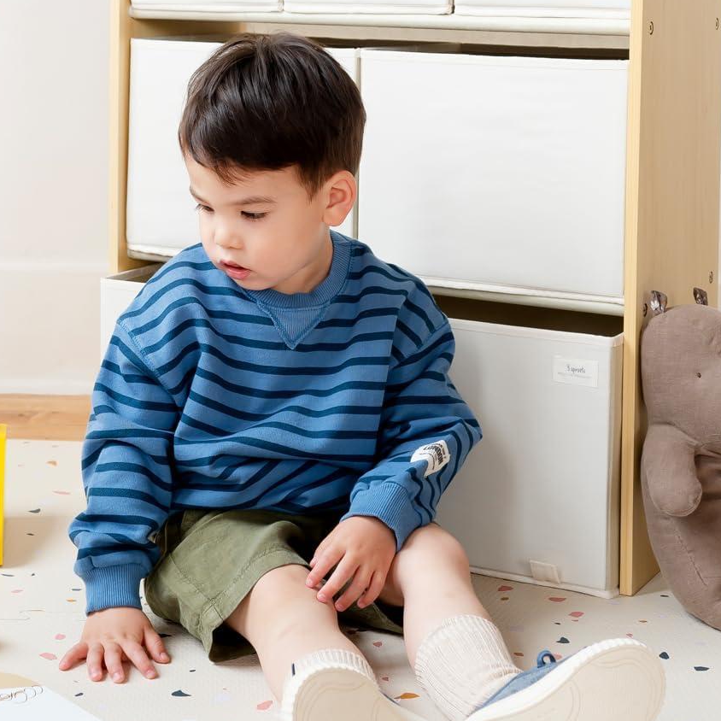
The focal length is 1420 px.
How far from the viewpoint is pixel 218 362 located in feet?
4.23

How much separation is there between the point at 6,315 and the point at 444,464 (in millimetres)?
1060

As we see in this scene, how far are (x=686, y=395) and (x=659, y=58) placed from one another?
0.31 metres

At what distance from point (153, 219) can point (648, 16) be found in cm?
58

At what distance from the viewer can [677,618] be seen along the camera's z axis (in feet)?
4.48

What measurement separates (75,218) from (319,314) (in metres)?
0.92

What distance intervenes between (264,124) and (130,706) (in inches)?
19.4

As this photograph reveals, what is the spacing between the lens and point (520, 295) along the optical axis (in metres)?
1.41

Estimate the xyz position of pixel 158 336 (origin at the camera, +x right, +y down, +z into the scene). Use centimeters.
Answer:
(-18, -2, 129)

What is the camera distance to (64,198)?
2.11m

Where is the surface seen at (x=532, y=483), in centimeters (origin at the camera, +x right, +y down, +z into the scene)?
(17, 12, 142)

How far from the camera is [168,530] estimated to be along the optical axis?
1321 millimetres

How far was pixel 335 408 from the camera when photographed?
4.24 feet

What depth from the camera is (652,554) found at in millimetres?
1459

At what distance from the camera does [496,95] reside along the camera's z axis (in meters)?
1.37

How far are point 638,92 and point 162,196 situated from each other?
540 millimetres

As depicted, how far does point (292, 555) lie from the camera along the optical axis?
1226 mm

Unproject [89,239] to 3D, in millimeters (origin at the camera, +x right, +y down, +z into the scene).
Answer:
(-409, -182, 2123)
